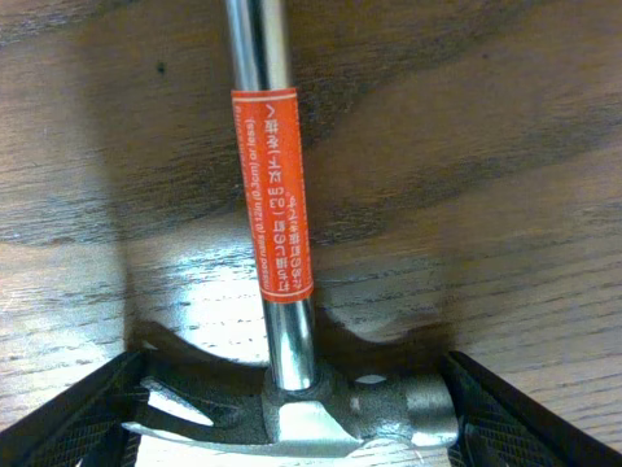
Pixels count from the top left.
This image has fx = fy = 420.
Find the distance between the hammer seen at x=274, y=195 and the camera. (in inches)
The depth is 2.7in.
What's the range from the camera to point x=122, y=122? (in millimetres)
I'd estimate 73mm.
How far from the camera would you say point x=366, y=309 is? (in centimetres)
I'd say 9.1cm.
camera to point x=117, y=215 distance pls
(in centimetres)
I'd estimate 8.0cm.
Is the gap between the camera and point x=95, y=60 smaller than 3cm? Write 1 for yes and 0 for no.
0
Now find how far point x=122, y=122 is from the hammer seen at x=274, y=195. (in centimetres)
3.1cm or so.
